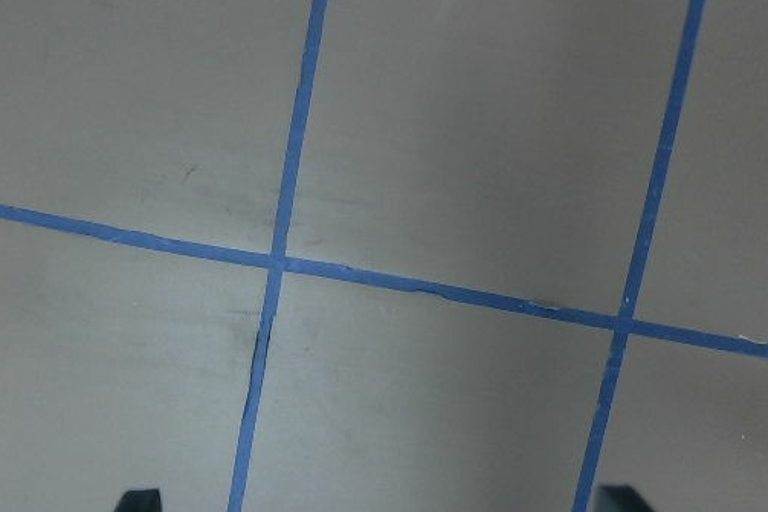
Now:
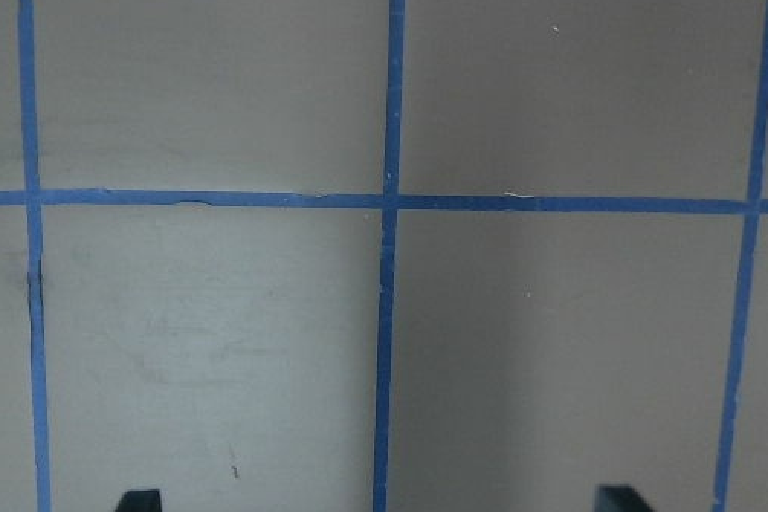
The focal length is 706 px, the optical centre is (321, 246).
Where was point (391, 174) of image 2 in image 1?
[629, 299]
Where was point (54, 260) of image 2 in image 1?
[284, 325]
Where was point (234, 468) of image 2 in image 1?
out of view
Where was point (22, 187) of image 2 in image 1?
[267, 251]
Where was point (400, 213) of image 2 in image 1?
[631, 337]
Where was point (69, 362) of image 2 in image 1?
[279, 424]
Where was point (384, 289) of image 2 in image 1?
[600, 407]
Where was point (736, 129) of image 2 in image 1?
out of view
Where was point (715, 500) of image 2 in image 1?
out of view
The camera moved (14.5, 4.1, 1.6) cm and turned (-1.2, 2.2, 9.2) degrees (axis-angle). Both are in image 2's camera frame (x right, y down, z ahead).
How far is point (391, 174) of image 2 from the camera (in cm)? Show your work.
In image 1: (629, 299)
Lens distortion: small
With the camera's turn undone = (629, 299) rotated by (1.2, -2.2, -9.2) degrees = (600, 237)
Shift in x = 600 - 391 = 209 px
Pixels from centre = 600 - 321 = 279 px
Depth = (focal length * move right - pixels from centre * move ahead) / shift = (706 * 14.5 - 279 * 1.6) / 209 = (10237 - 446.4) / 209 = 9790.6 / 209 = 46.8 cm
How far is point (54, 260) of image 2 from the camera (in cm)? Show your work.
In image 1: (284, 325)
Lens distortion: small
With the camera's turn undone = (284, 325) rotated by (1.2, -2.2, -9.2) degrees = (269, 317)
Shift in x = 269 - 54 = 215 px
Pixels from centre = 269 - 321 = -52 px
Depth = (focal length * move right - pixels from centre * move ahead) / shift = (706 * 14.5 - (-52) * 1.6) / 215 = (10237 - (-83.2)) / 215 = 10320.2 / 215 = 48.0 cm
